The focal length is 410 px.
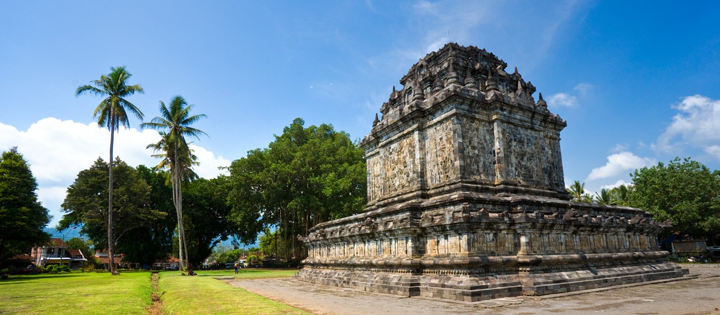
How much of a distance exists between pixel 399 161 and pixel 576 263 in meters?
7.89

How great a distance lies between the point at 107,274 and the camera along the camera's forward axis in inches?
1179

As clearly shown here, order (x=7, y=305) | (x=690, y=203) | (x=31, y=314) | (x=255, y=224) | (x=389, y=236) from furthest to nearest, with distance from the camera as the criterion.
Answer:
(x=255, y=224) → (x=690, y=203) → (x=389, y=236) → (x=7, y=305) → (x=31, y=314)

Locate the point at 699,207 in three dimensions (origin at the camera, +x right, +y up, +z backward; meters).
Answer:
(25.96, -3.84, -31.39)

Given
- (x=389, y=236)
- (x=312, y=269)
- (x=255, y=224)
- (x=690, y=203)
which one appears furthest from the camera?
(x=255, y=224)

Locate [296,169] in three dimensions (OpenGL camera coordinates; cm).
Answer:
(-553, -109, -3575)

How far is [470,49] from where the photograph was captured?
62.2 feet

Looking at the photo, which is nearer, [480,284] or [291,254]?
[480,284]

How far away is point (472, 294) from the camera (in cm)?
1102

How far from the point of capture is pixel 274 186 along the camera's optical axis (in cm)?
3494

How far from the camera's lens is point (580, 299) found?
11203 mm

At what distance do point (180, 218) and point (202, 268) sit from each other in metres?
12.0

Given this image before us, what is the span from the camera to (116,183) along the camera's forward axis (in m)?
39.6

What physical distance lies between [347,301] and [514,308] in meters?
4.62

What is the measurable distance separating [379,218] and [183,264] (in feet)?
87.1

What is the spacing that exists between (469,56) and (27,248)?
1317 inches

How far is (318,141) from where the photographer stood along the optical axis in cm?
3841

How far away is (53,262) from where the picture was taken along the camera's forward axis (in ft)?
205

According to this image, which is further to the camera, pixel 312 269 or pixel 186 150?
pixel 186 150

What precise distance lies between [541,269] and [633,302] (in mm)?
2765

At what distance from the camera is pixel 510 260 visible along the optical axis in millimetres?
12500

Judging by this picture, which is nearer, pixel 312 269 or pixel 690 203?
pixel 312 269

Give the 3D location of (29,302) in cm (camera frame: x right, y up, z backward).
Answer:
(-959, -421, -1191)
